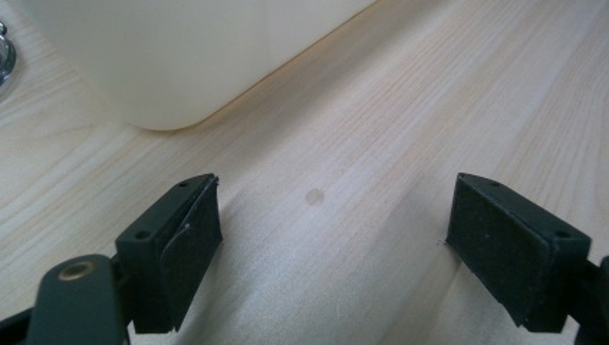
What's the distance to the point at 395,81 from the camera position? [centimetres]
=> I'd say 13.7 cm.
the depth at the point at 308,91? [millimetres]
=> Depth: 133 mm.
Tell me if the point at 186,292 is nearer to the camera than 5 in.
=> Yes.
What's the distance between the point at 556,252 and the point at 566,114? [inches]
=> 4.3 in
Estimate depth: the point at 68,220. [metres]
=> 0.103 m or so.
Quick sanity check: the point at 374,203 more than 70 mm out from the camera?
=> Yes.
